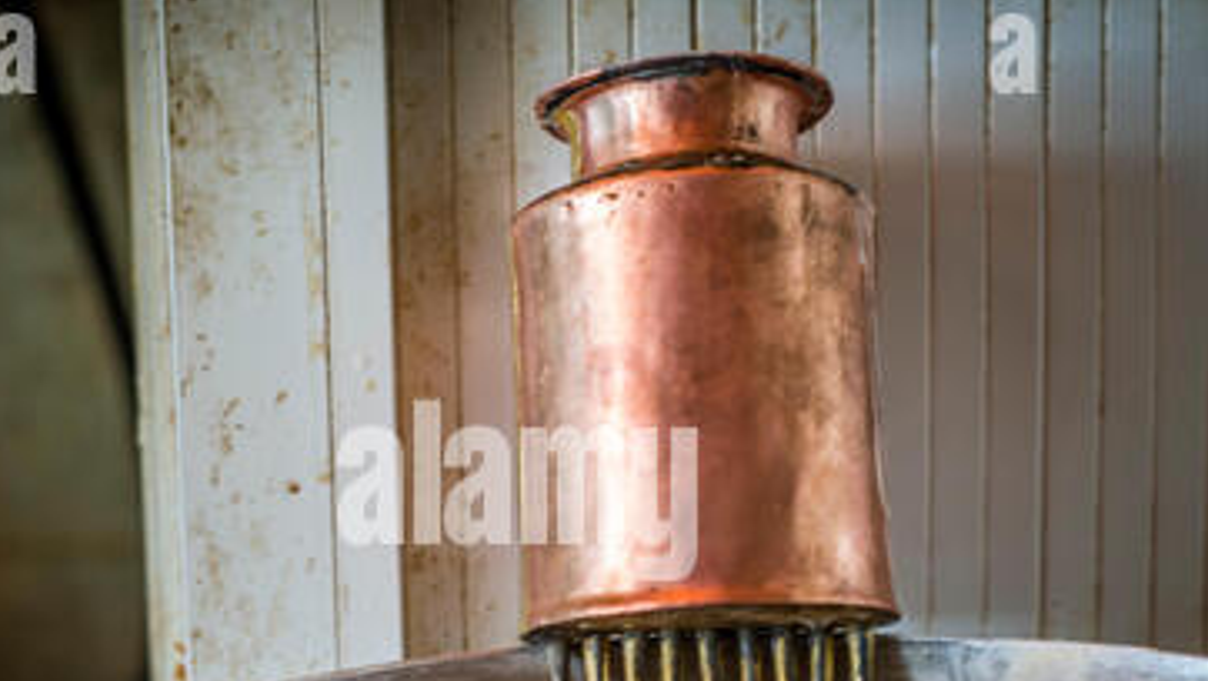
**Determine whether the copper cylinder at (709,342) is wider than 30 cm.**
no

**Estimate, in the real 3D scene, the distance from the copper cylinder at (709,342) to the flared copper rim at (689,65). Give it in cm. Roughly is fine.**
Looks like 11 cm.

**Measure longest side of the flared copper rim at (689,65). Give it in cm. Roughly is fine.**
11 cm or so.

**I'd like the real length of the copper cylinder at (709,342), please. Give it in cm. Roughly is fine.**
I'd guess 21 cm.

